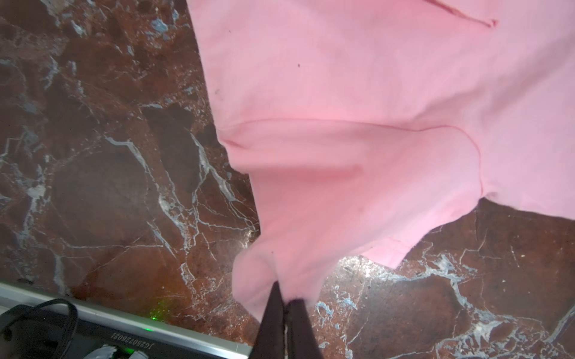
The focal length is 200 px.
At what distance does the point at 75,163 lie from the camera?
0.490 feet

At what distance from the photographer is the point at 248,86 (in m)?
0.138

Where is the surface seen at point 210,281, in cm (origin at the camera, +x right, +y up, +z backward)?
(-6.1, -7.7, -16.1)

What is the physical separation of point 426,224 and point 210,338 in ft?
0.626

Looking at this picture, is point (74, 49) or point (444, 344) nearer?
point (74, 49)

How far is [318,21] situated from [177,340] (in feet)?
0.815

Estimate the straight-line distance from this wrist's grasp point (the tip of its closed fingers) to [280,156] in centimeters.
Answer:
8.1

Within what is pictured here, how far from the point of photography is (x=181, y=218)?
154mm

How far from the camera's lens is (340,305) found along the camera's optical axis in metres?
0.163

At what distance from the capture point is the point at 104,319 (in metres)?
0.162

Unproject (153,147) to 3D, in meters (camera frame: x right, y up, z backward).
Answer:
(-0.098, 0.022, -0.148)

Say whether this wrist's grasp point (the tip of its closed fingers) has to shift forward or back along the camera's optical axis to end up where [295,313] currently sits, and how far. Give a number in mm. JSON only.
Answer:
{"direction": "back", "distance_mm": 21}

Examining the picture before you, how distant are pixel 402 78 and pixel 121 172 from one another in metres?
0.210

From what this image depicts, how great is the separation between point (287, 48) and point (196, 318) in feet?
0.670

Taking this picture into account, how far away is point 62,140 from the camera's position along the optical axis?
0.147 metres

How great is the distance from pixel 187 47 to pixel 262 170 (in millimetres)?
95

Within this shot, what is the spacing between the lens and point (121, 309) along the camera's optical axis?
6.46 inches

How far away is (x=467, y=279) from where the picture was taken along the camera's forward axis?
0.525 ft

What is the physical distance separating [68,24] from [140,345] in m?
0.227

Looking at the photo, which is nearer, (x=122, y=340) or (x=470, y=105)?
(x=470, y=105)

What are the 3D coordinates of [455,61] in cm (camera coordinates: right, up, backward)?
(11.3, 7.3, -13.3)

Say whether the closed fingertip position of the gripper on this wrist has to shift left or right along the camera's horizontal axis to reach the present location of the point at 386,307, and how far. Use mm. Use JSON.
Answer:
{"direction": "right", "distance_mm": 82}

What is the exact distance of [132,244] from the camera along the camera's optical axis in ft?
0.515

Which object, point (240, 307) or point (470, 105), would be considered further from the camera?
point (240, 307)

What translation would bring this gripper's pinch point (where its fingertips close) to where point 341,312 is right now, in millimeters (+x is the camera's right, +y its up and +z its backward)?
(45, -51, -70)
